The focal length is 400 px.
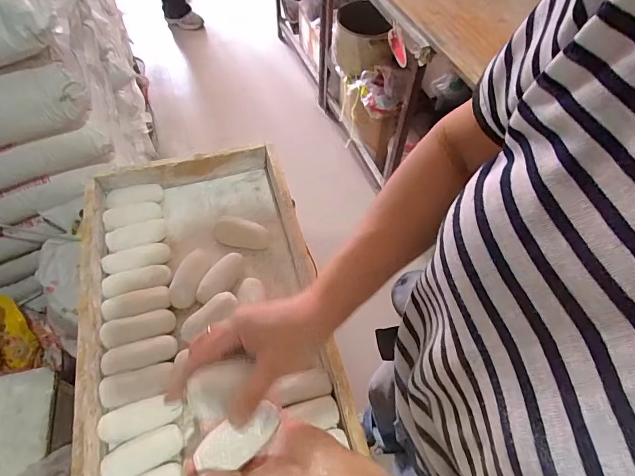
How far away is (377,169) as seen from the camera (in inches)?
63.66

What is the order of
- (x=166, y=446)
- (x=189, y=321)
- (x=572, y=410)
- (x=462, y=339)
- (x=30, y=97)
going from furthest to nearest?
(x=30, y=97) > (x=189, y=321) > (x=166, y=446) > (x=462, y=339) > (x=572, y=410)

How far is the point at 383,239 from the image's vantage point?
361 mm

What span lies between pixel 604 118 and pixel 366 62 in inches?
54.20

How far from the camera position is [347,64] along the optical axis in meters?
1.543

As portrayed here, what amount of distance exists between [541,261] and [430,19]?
1065 mm

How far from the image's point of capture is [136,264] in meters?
0.569

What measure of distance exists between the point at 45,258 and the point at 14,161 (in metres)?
0.230

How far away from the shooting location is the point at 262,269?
1.895 feet

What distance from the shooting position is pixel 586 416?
0.596ft

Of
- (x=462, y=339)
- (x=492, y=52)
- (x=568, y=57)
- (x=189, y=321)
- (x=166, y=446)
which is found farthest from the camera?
(x=492, y=52)

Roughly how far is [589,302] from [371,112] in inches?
55.89

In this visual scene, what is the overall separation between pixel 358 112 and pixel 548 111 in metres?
1.461

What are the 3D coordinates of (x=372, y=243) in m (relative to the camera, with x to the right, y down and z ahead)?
(0.050, 0.005, 0.359)

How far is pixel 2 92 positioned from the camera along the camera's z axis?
72.8 centimetres

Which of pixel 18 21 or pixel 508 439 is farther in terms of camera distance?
pixel 18 21

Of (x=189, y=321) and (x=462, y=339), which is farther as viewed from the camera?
(x=189, y=321)

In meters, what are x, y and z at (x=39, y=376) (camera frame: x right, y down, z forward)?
(-0.487, 0.242, 0.694)

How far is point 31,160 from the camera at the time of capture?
0.863m

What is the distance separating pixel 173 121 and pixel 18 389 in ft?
4.813

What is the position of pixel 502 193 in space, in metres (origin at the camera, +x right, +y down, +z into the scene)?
(0.110, -0.026, 0.235)

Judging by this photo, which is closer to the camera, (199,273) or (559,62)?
(559,62)

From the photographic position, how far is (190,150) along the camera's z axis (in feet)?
6.097
